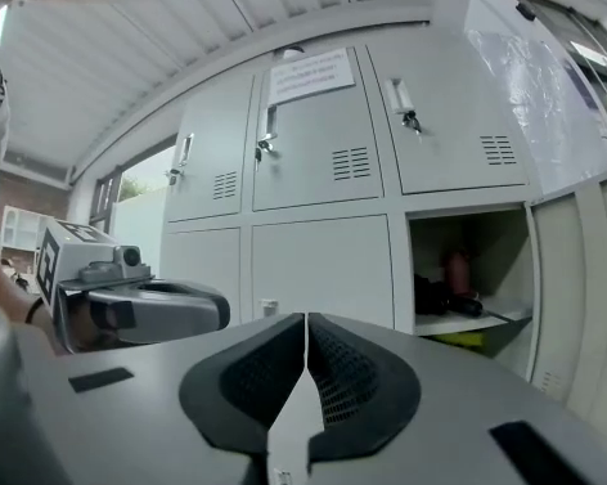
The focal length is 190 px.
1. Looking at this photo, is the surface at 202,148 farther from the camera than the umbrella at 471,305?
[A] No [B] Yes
B
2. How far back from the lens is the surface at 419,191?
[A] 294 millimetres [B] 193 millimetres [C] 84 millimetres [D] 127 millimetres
A
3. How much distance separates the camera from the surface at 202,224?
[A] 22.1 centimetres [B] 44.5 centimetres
B
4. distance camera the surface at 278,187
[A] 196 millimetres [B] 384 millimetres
B
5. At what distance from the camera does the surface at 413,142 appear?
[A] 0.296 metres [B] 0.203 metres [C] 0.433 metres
A
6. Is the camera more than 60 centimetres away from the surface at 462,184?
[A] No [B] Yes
A
